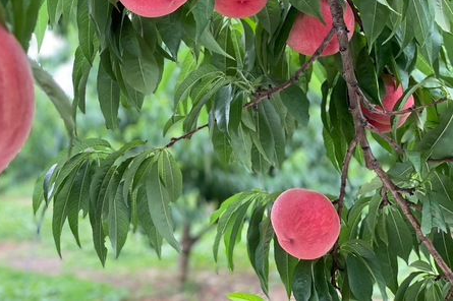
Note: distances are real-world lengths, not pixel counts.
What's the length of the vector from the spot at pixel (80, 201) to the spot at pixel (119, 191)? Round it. 2 in
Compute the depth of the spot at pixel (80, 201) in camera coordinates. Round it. 49 in
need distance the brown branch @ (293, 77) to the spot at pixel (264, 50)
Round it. 3 in
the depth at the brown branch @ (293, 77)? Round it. 46 in
